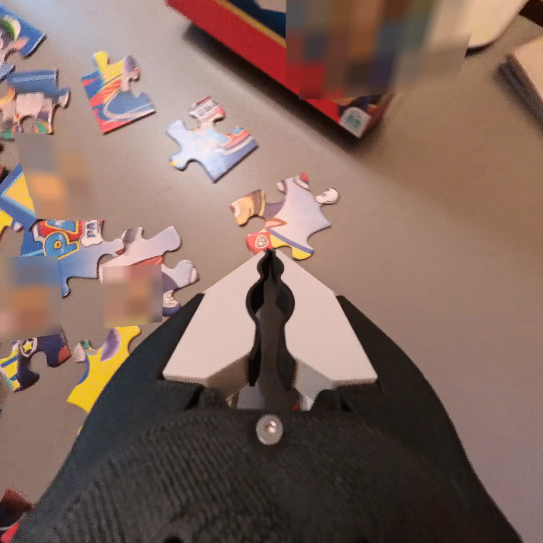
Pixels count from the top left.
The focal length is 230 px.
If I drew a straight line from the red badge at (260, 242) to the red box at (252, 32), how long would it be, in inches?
5.3 inches

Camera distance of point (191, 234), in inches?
6.4 inches

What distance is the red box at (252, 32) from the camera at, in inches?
5.8 inches

